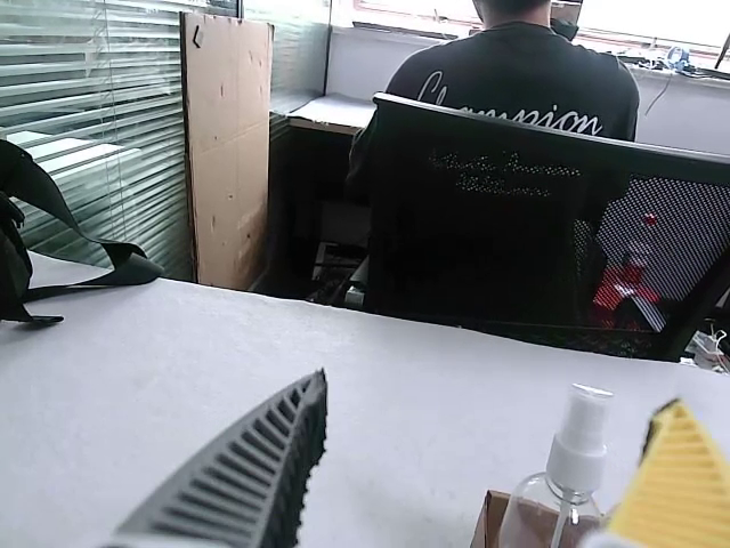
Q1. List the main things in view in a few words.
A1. Spray bottle, table, mesh chair, seated person, blinds, wooden board, black strap, gripper fingers

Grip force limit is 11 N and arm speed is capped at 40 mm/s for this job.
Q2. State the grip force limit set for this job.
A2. The grip force limit is 11 N.

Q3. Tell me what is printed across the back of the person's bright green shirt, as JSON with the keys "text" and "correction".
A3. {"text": "Champion", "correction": "The shirt is black or very dark, not bright green."}

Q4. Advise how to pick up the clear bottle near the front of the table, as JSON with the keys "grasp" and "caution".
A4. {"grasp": "Close the fingers gently around the sides of the bottle and lift it straight up.", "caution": "Avoid pressing down on the spray top, and keep the bottle clear of the brown box beside it."}

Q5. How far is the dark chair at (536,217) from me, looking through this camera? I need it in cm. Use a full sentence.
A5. Relative to the camera, the dark chair at (536,217) sits at a depth of 60.5 cm.

